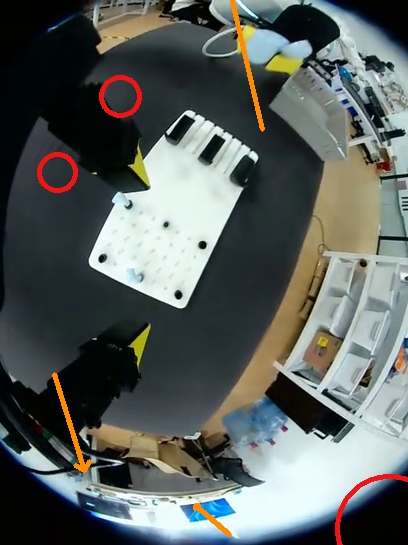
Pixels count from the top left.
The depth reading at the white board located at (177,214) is 247 millimeters.
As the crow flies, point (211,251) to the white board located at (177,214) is 75 millimeters.
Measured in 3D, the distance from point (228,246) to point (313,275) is 1492 millimeters.
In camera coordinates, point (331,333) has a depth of 1204 millimeters.
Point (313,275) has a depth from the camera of 1453 millimeters.
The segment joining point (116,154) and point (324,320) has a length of 1574 millimeters.
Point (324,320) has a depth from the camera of 1186 millimeters.
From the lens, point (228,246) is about 288 millimeters away.
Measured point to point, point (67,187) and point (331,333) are 1782 millimeters apart.
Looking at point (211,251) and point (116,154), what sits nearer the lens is point (116,154).
